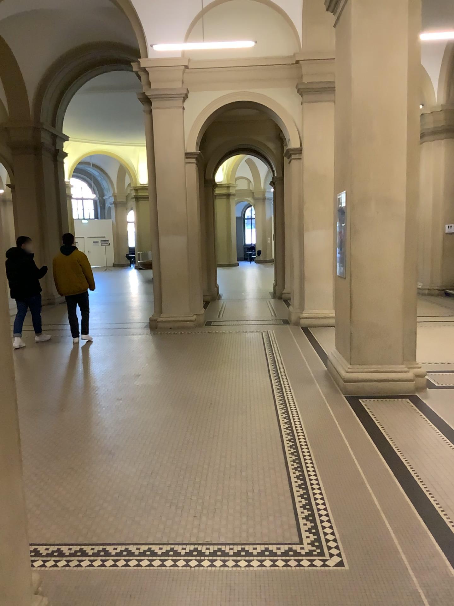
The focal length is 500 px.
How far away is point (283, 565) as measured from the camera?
2492mm

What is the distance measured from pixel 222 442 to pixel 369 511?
1.36 meters

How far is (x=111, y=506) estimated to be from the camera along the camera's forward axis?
10.1 feet

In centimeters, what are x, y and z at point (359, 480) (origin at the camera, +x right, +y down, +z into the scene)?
(88, 121, 331)

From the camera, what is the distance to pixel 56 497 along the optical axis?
3193 millimetres

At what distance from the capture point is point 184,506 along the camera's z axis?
305 cm

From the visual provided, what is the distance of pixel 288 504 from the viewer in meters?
3.05

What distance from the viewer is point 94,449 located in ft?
12.7

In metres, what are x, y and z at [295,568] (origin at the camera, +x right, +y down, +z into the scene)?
(0.34, 1.34, 2.47)

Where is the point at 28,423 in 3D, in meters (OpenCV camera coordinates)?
(-1.75, 1.12, 4.44)

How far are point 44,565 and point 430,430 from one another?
3.01m

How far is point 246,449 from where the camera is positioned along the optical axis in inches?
151

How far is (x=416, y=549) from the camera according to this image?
2580mm

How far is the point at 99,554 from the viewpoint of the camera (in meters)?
2.62
